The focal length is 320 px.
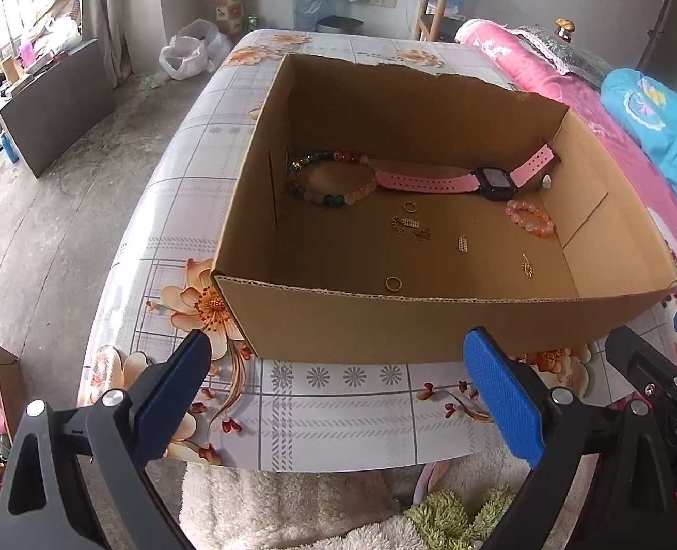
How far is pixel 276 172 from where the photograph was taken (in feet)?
0.735

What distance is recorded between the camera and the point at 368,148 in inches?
12.03

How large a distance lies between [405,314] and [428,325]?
0.019 meters

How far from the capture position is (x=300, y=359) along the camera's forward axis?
19.9 cm

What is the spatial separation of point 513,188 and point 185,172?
13.77 inches

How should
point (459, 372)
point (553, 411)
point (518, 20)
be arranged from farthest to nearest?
1. point (518, 20)
2. point (459, 372)
3. point (553, 411)

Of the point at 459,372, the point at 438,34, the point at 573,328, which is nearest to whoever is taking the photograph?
the point at 573,328

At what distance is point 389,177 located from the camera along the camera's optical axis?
292mm

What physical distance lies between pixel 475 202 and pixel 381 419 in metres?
0.229

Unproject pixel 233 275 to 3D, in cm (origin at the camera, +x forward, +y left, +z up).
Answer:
(12.7, 4.4, 0.0)

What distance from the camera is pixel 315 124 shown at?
282 millimetres

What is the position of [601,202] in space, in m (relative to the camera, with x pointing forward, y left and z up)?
(0.216, -0.248, 0.061)

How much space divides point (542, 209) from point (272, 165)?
29.2 centimetres

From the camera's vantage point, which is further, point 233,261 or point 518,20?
point 518,20

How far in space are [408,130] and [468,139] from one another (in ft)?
0.220

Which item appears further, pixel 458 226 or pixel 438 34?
pixel 438 34

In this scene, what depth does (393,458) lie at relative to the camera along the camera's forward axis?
0.181 m

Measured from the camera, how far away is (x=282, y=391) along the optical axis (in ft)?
0.653

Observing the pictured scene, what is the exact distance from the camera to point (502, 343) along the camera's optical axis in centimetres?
17.5

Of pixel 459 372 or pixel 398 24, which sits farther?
pixel 398 24

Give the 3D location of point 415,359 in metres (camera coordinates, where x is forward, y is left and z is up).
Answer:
(0.198, -0.050, -0.056)

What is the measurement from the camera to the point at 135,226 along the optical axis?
253mm

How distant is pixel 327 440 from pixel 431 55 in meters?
0.710
